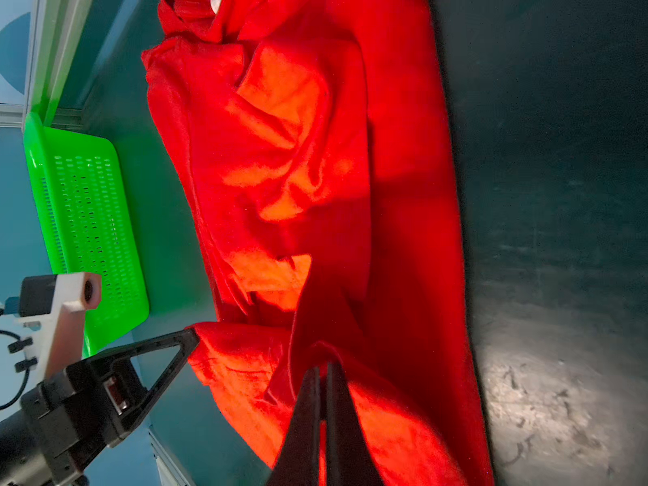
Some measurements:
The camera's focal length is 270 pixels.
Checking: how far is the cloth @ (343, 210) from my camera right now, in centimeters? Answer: 14.4
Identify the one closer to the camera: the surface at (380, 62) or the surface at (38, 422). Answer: surface at (380, 62)
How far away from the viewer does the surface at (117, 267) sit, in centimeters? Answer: 42.6
